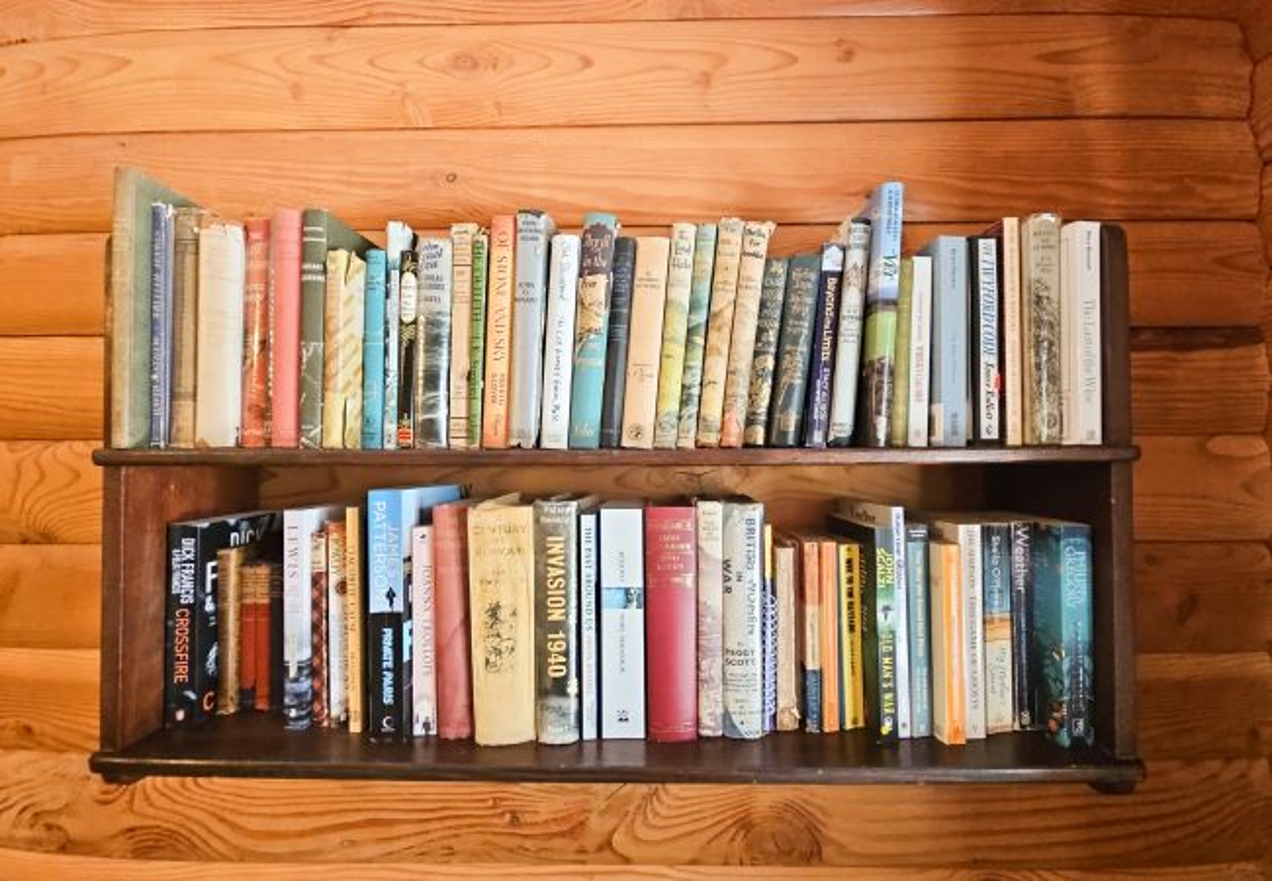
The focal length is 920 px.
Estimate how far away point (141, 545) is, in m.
0.864
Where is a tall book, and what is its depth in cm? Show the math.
Location: (132, 304)
Edge pixels: (126, 445), (136, 169)
Size in pixels = sqrt((136 - 126)^2 + (445 - 169)^2) = 276 px
True size: about 25.2 cm
Depth = focal length * true size / size in pixels = 920 * 25.2 / 276 = 84.0 cm
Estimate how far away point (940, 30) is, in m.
1.087
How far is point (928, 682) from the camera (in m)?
0.881
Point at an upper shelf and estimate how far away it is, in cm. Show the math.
Location: (640, 455)
Edge pixels: (92, 455), (1134, 455)
Size in pixels = 1134 - 92 = 1042 px
True size: about 94.7 cm
Depth = focal length * true size / size in pixels = 920 * 94.7 / 1042 = 83.6 cm
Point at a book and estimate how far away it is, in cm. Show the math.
Location: (501, 619)
Edge pixels: (499, 498), (503, 742)
Size in pixels = sqrt((503 - 499)^2 + (742 - 498)^2) = 244 px
True size: about 22.8 cm
Depth = focal length * true size / size in pixels = 920 * 22.8 / 244 = 86.0 cm
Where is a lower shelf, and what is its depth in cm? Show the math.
Location: (599, 760)
Edge pixels: (90, 760), (1139, 768)
Size in pixels = sqrt((1139 - 90)^2 + (768 - 760)^2) = 1049 px
True size: about 95.0 cm
Depth = focal length * true size / size in pixels = 920 * 95.0 / 1049 = 83.3 cm
